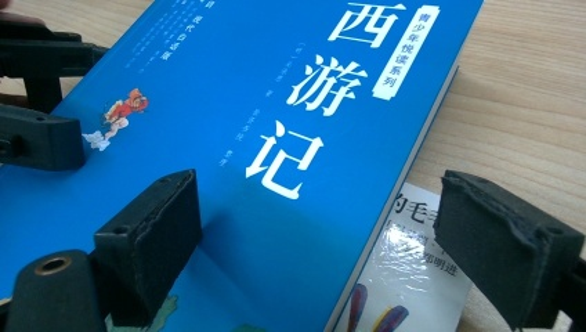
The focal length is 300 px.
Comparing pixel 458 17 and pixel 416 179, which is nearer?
pixel 458 17

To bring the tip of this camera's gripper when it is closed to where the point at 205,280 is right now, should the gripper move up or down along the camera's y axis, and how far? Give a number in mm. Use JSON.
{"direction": "down", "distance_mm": 24}

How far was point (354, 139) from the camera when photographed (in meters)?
0.087

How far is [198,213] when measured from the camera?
0.084 meters

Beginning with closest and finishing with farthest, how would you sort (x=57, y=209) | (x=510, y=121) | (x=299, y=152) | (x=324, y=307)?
(x=324, y=307)
(x=299, y=152)
(x=57, y=209)
(x=510, y=121)

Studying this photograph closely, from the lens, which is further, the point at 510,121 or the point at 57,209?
the point at 510,121

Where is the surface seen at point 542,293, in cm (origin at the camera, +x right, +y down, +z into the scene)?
(4.9, 2.5, 5.9)

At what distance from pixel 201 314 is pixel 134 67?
128mm

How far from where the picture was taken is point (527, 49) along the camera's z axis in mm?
143

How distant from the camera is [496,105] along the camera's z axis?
13.6 cm

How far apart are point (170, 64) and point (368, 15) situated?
9.2 cm

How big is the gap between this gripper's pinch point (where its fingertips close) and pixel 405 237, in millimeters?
39

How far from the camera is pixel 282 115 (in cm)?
9.8

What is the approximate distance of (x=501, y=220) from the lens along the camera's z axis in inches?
2.57

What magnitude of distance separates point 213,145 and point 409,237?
7.9cm

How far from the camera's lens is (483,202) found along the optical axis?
0.071 meters

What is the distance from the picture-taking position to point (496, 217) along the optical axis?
66mm

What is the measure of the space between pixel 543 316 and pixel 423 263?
4.7 cm

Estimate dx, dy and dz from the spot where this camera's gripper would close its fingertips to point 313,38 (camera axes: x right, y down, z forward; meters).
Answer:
(-0.001, -0.055, 0.002)

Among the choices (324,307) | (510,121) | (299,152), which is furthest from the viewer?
(510,121)

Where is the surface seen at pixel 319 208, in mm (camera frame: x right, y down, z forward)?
(7, 11, 80)

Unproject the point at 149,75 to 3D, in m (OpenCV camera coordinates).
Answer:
(-0.069, -0.043, 0.144)

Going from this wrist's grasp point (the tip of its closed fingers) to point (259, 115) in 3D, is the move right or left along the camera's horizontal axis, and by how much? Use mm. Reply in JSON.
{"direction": "left", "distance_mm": 20}

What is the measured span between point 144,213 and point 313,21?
0.308 feet

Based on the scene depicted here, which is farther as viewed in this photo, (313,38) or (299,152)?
(313,38)

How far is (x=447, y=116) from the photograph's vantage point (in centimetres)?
14.1

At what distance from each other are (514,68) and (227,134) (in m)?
0.138
